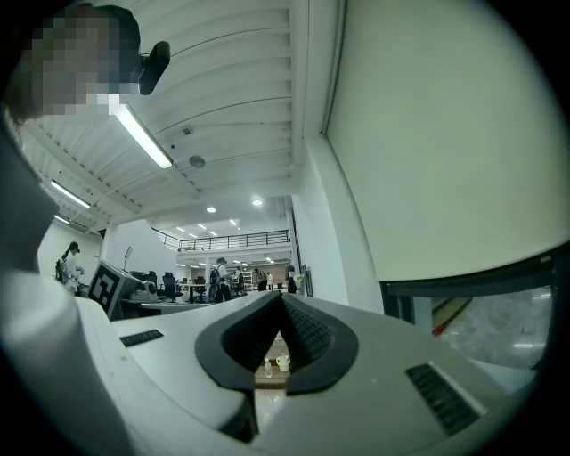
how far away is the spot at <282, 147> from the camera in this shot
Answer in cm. 157.5
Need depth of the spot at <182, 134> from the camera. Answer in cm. 113.5
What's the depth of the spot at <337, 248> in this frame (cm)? 80.8
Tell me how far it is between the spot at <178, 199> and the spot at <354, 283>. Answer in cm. 290.4
